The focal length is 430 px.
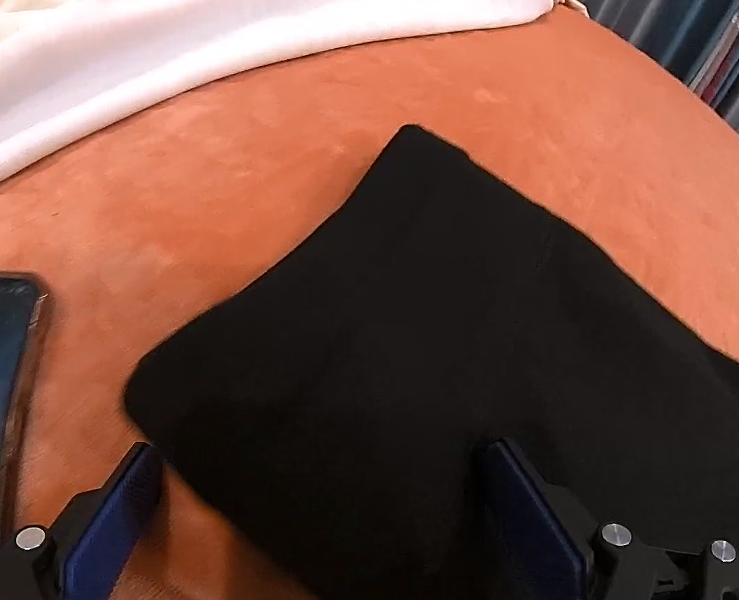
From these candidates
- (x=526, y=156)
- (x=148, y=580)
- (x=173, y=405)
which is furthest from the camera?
(x=526, y=156)

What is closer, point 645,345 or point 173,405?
point 173,405

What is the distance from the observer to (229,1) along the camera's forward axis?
228 mm

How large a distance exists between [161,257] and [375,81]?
0.200 meters

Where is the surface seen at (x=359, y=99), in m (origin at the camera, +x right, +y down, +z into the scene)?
(-0.004, -0.125, 0.249)

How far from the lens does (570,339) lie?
0.149m

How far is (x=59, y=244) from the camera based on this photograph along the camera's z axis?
0.137 m

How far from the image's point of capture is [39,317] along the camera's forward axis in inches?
4.30

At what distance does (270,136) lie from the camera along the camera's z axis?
20.5cm

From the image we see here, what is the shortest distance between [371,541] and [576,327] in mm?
108

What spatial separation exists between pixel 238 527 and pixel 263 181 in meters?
0.141

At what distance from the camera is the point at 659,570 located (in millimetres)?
56

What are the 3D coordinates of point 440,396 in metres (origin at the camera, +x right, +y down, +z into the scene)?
(0.021, 0.028, 0.124)

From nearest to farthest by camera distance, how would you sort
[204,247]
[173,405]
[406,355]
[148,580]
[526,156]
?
[148,580] < [173,405] < [406,355] < [204,247] < [526,156]

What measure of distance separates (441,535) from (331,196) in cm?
14.2

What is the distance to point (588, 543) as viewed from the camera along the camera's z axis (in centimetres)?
6.7

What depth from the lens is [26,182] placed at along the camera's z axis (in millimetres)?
149

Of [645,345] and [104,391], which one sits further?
[645,345]

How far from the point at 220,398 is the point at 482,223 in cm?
11.7

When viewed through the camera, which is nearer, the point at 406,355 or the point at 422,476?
the point at 422,476

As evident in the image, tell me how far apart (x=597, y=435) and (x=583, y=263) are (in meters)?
0.070

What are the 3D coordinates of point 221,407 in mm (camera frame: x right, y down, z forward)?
(-40, 29, 110)

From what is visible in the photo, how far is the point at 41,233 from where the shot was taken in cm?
13.7
